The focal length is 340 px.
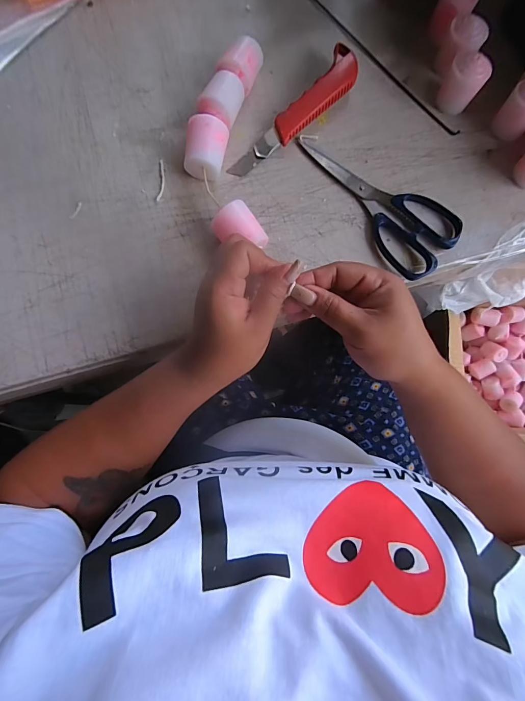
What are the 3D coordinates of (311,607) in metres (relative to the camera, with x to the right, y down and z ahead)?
(0.024, 0.123, 0.163)

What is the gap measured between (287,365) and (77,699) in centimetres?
40.7

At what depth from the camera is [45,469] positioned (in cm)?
26.5

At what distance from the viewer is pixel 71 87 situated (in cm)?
35.0

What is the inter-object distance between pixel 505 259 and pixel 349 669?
1.269 feet

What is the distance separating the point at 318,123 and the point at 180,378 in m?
0.301

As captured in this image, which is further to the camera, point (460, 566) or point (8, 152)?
point (8, 152)

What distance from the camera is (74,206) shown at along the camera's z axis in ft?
1.070

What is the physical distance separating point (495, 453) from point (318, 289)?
18.2cm

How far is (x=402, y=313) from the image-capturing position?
236 mm

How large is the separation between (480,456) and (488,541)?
8.4 centimetres

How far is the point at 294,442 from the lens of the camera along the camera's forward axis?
0.359 meters

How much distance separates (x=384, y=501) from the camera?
0.677 ft

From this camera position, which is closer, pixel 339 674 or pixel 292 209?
pixel 339 674

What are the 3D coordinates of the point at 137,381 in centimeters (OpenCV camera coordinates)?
(-10.1, 2.5, 27.6)

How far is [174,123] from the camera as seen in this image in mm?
349

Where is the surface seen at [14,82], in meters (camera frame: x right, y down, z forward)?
(-0.253, -0.273, 0.348)

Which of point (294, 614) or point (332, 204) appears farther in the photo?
point (332, 204)

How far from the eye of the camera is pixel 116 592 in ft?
0.515

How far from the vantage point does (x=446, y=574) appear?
0.170 meters

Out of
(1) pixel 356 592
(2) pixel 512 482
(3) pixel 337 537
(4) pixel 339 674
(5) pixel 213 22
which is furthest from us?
(5) pixel 213 22

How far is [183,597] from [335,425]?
285 millimetres

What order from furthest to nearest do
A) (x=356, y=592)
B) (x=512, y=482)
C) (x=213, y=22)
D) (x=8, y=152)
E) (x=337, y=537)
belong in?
(x=213, y=22) > (x=8, y=152) > (x=512, y=482) > (x=337, y=537) > (x=356, y=592)
